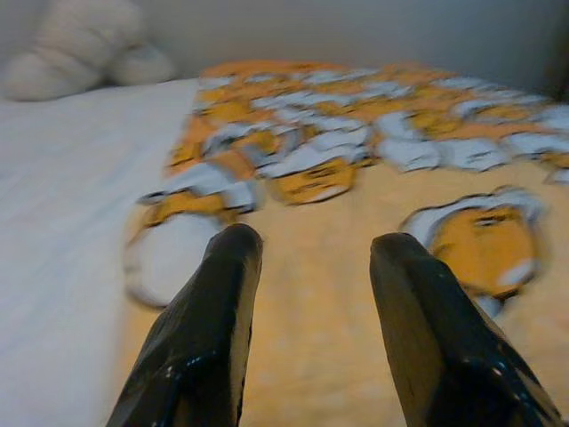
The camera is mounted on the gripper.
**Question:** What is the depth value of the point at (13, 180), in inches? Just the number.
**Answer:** 22.4

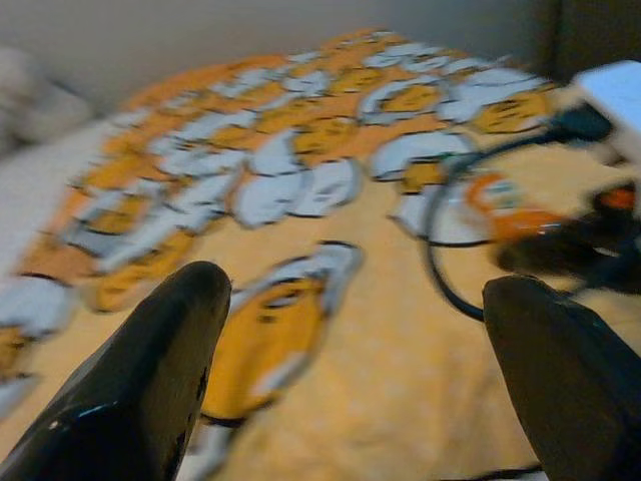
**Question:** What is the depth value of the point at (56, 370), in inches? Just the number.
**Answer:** 14.8

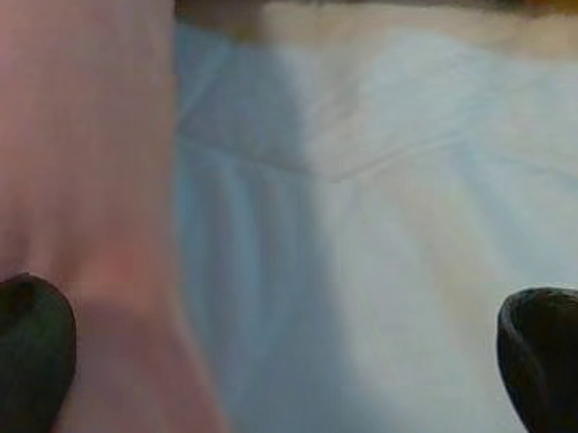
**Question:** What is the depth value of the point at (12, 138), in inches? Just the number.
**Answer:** 4.3

